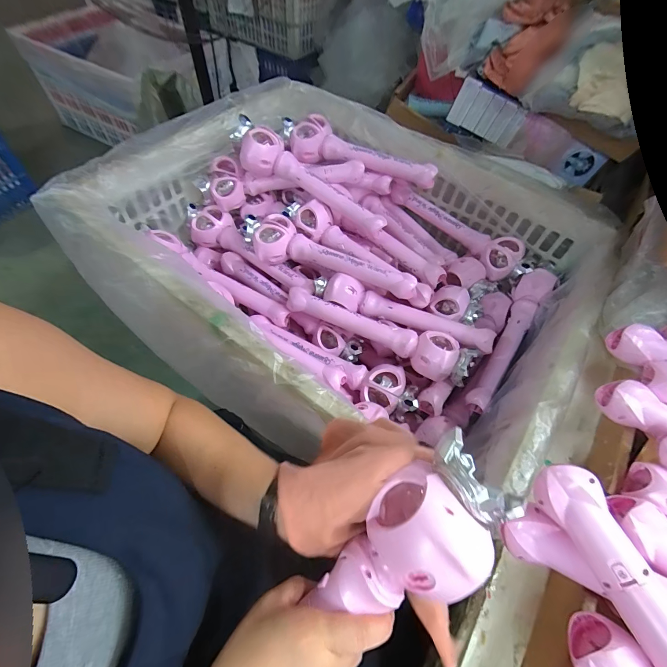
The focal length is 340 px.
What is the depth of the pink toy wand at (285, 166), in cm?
70.4
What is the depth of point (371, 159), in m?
0.730
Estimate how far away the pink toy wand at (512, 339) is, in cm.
66.4
